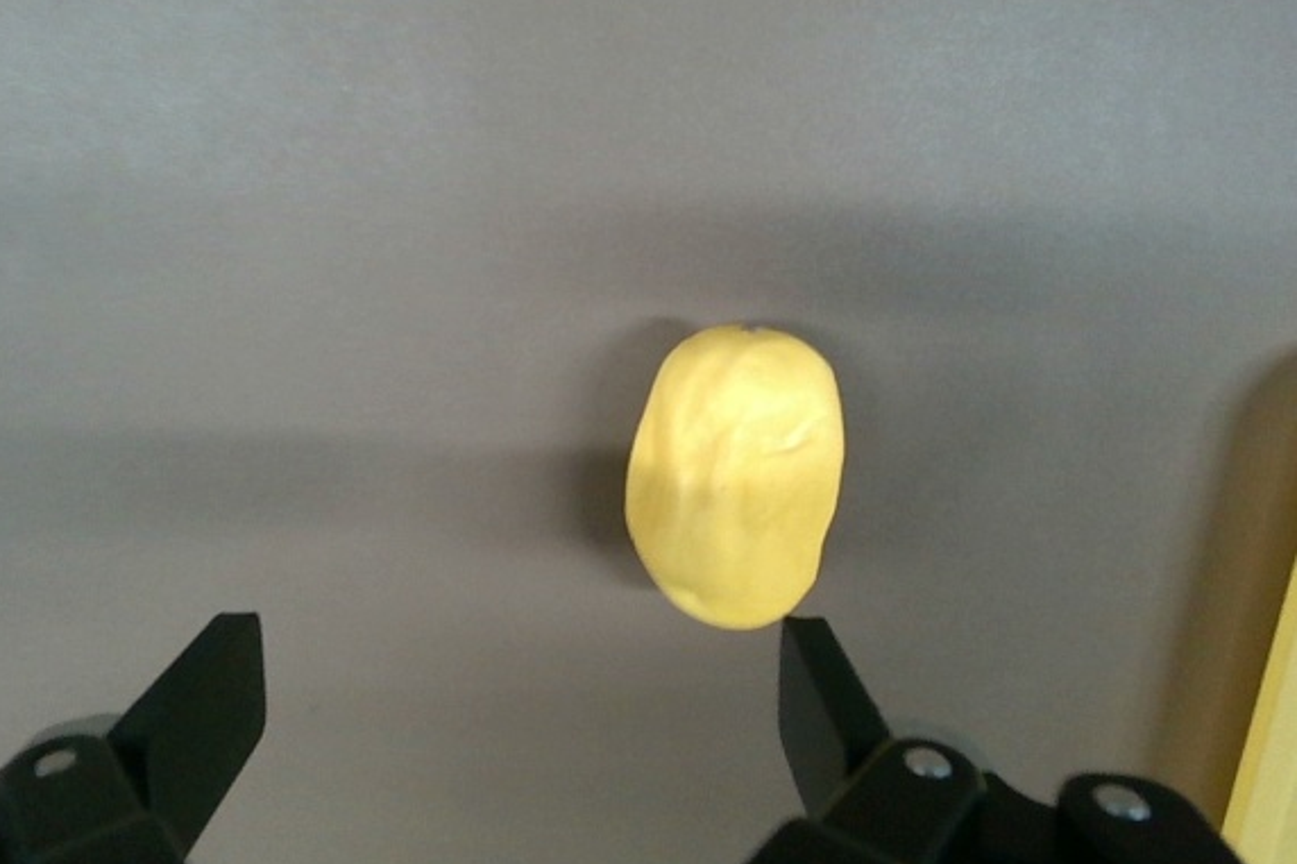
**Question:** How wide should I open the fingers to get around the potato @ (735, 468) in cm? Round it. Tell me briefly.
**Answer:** Maybe 5cm.

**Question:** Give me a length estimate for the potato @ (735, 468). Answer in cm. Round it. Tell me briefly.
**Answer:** Approximately 8cm.

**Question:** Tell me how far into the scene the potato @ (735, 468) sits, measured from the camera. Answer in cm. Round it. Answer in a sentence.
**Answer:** The camera is 22cm from the potato @ (735, 468).

